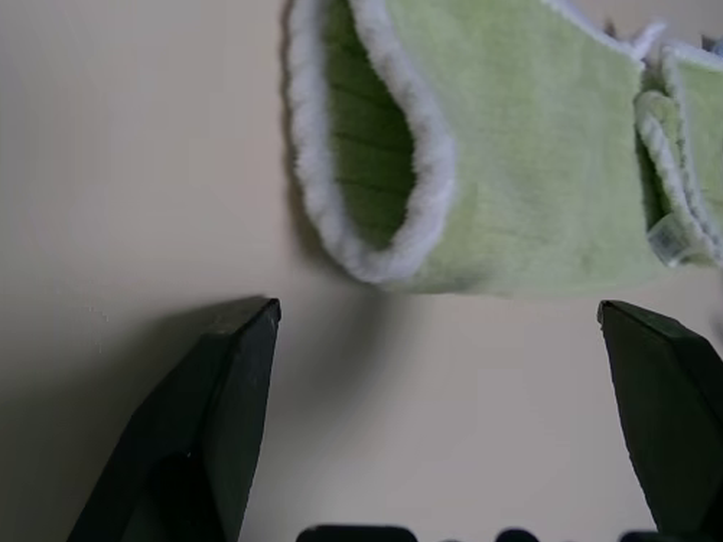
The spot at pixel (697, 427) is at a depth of 3.2 in.
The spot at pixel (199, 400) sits 3.3 in from the camera.
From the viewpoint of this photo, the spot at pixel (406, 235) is 5.1 in away.
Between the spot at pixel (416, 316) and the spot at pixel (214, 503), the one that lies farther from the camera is the spot at pixel (416, 316).
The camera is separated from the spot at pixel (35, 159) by 3.9 in.
